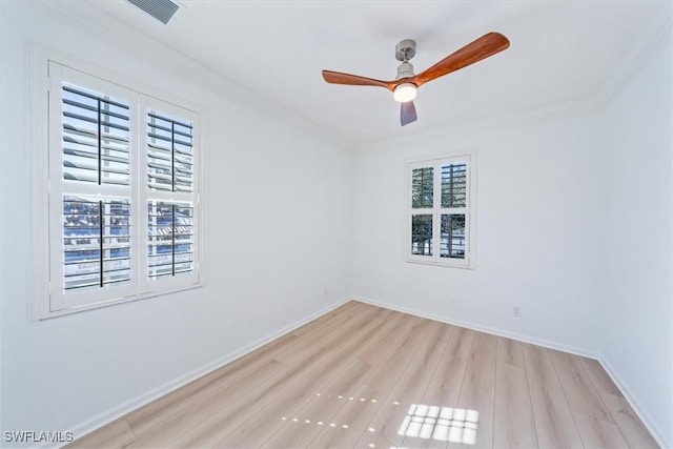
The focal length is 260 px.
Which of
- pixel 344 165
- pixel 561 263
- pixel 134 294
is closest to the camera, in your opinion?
pixel 134 294

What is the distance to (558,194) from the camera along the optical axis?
2.75 m

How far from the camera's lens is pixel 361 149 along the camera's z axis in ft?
14.0

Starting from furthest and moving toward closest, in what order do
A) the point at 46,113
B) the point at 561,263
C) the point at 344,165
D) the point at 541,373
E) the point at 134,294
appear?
the point at 344,165
the point at 561,263
the point at 541,373
the point at 134,294
the point at 46,113

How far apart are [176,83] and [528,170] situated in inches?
142

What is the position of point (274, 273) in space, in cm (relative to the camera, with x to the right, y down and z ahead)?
(-70, 56, 292)

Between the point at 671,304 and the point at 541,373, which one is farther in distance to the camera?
the point at 541,373

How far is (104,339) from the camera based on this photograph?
1.69 meters

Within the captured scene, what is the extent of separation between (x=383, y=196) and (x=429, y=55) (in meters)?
2.28

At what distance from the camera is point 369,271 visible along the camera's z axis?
13.8 ft

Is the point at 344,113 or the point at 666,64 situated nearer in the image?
the point at 666,64

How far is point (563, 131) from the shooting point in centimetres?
273

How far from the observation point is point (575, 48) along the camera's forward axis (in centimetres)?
184

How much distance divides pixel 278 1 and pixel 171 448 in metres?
2.70

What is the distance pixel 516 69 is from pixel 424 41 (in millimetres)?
923

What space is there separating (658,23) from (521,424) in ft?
8.73

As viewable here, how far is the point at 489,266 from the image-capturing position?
124 inches

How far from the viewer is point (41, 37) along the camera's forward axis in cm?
144

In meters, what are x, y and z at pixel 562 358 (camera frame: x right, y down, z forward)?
(2.26, 1.34, 2.57)

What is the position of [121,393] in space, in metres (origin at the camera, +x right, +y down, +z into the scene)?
(-1.47, 1.16, 1.76)

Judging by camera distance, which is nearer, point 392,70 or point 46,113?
point 46,113

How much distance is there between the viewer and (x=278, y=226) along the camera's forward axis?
2.96 meters

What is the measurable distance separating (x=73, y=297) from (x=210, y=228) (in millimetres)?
962
